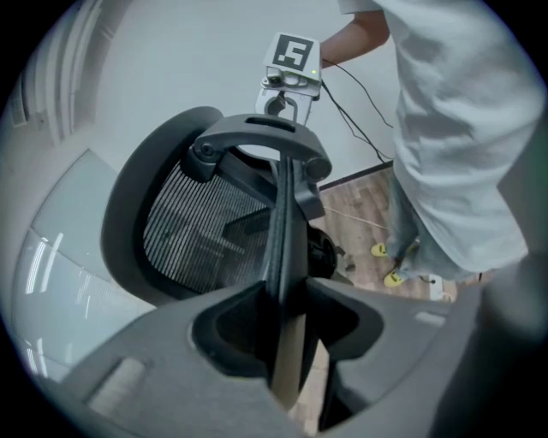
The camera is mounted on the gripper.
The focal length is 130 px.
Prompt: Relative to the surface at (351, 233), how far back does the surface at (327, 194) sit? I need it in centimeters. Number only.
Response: 34.5

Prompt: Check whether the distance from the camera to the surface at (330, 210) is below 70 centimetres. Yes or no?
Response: no

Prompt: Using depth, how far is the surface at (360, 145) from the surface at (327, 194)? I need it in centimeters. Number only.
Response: 61.1

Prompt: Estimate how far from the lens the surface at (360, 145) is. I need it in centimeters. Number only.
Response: 102.8

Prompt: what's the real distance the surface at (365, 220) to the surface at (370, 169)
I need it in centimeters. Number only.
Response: 60.4

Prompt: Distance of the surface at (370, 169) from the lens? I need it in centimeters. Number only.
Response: 117.7

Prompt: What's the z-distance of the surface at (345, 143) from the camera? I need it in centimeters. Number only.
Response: 102.9

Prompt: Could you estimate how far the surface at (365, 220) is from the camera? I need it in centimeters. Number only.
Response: 101.6

